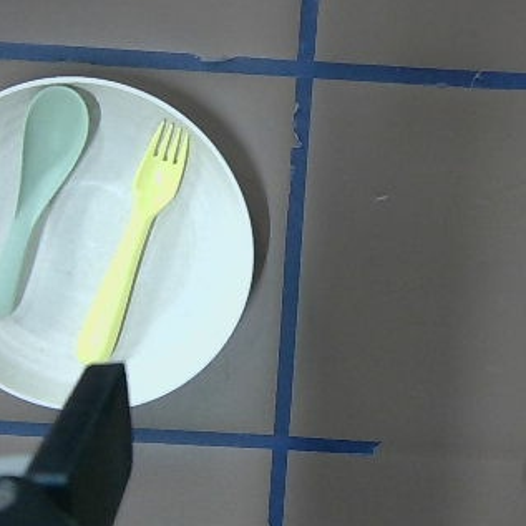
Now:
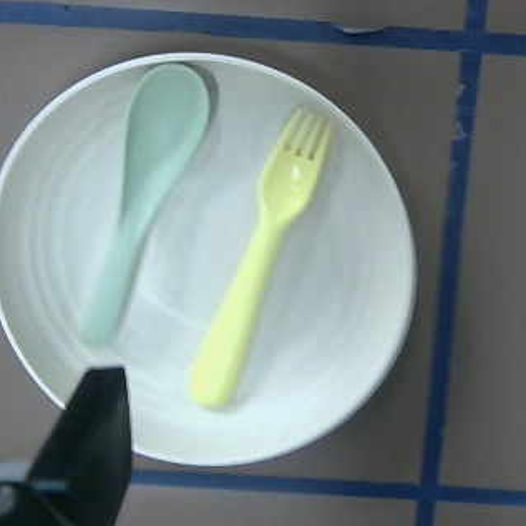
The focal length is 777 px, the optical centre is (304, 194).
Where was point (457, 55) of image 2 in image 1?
[293, 80]
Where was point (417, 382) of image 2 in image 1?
[268, 349]
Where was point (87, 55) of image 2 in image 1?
out of view
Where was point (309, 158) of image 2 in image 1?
[173, 162]
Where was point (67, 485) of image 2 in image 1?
on the gripper
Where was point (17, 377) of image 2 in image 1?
out of view
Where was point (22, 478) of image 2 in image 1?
on the gripper
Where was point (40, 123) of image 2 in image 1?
out of view
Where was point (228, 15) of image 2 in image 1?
[106, 49]
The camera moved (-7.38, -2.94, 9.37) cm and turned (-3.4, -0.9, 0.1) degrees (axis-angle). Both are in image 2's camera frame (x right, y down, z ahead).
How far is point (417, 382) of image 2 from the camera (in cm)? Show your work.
Same point in image 1: (268, 349)
Lens distortion: small
Without the rotation = (268, 349) rotated by (3.4, 0.9, -0.1) degrees = (281, 302)
Parallax in x = 281 - 417 = -136 px
Pixels from centre = 281 - 304 = -23 px
Depth = (focal length · move right - pixels from centre · move ahead) / parallax = (777 · (-7.38) - (-23) · 9.37) / (-136) = (-5734.26 - (-215.51)) / (-136) = -5518.75 / (-136) = 40.6 cm
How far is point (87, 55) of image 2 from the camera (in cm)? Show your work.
Same point in image 1: out of view, so can't triangulate
Depth ≈ 36.3 cm
